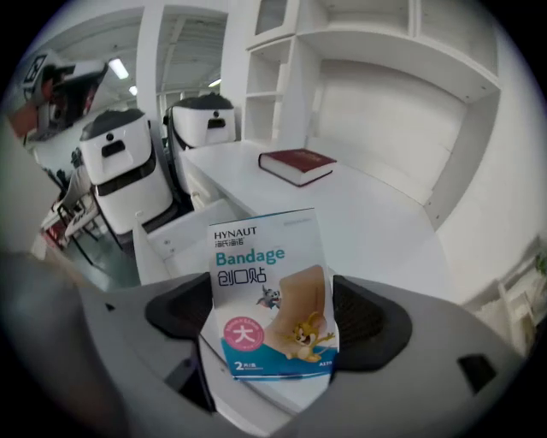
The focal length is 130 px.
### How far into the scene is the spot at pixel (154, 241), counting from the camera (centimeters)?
approx. 21.1 cm

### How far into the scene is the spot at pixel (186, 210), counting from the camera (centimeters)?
approx. 120.1 cm

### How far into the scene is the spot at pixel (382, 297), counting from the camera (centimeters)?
approx. 4.3 cm

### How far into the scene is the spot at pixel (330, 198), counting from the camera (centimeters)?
approx. 29.5 cm

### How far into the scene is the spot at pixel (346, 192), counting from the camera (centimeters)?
approx. 33.1 cm

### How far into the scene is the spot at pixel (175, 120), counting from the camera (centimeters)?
approx. 74.5 cm

